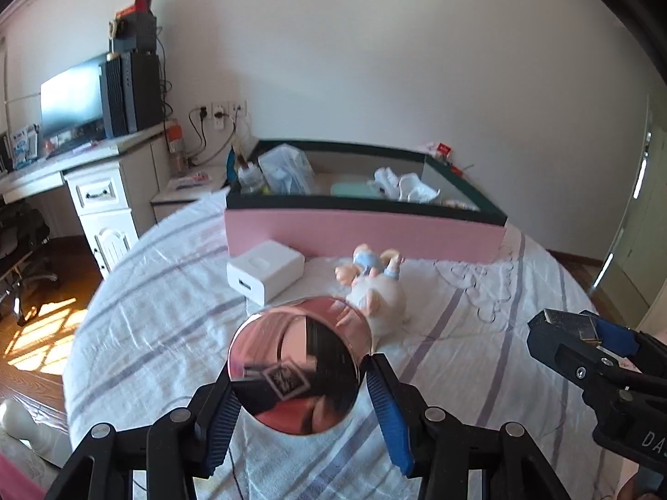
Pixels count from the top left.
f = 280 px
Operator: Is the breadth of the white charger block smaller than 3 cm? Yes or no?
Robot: No
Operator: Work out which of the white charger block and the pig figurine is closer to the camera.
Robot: The pig figurine
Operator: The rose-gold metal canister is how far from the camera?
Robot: 9.2 cm
